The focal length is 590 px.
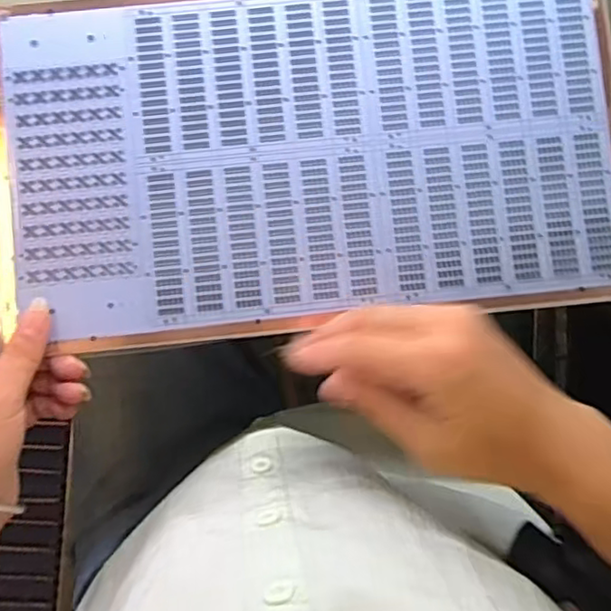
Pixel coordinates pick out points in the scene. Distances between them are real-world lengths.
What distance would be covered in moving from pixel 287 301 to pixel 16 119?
20.2 cm

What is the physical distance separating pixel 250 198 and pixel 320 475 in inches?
6.49

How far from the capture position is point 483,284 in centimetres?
37.3

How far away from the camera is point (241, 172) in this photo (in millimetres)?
357

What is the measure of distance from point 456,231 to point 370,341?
10.5 centimetres

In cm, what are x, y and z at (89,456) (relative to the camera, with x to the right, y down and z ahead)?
(-17.3, 11.0, 51.2)

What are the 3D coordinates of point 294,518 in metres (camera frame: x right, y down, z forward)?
(-0.006, 0.097, 0.322)

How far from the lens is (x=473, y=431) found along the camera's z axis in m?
0.300

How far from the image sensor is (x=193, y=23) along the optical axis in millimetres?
339

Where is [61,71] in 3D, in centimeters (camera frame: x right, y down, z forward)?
(-15.3, -14.7, 34.2)

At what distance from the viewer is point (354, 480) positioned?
0.363 metres

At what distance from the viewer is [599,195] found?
0.365m

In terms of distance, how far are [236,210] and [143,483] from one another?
0.795 ft

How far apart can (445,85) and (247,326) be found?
0.639ft

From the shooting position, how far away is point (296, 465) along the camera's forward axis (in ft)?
1.253

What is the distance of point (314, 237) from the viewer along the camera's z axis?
36.6cm

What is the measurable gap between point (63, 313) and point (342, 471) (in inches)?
7.51

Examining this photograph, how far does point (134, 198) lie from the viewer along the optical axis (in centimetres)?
35.8
